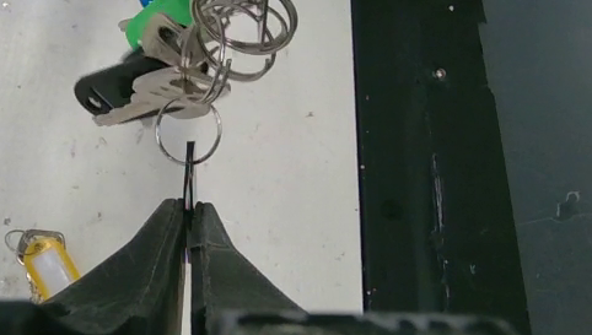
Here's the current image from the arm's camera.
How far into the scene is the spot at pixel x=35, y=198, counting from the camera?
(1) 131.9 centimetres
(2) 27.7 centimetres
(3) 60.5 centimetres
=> (2) 27.7 centimetres
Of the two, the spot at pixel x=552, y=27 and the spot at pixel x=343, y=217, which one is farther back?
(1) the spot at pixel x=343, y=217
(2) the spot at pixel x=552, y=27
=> (2) the spot at pixel x=552, y=27
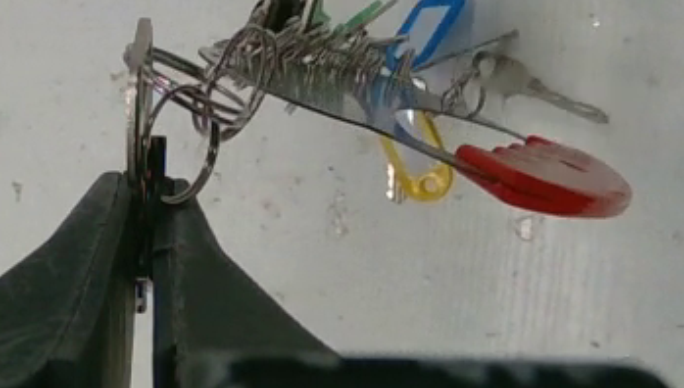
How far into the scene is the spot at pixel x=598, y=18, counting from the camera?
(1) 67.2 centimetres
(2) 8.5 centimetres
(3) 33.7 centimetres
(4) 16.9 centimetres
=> (3) 33.7 centimetres
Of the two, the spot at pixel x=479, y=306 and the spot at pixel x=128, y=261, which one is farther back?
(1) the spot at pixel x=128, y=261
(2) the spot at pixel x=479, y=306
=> (2) the spot at pixel x=479, y=306
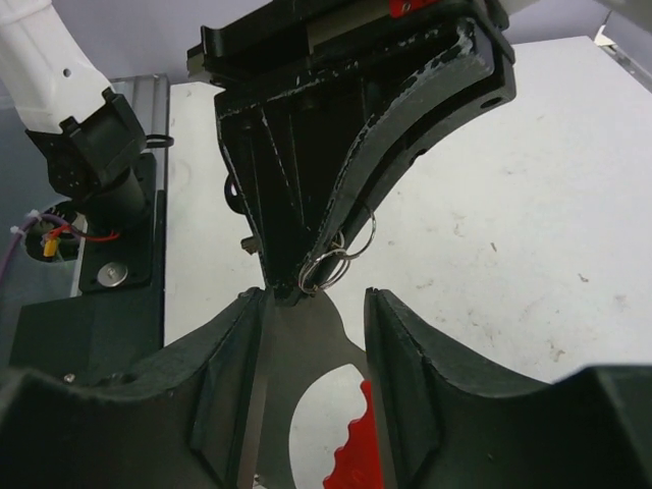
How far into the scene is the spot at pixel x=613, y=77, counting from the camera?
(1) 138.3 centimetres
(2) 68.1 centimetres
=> (2) 68.1 centimetres
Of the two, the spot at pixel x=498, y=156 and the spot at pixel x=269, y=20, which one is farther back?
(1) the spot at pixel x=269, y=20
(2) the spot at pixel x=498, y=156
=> (2) the spot at pixel x=498, y=156
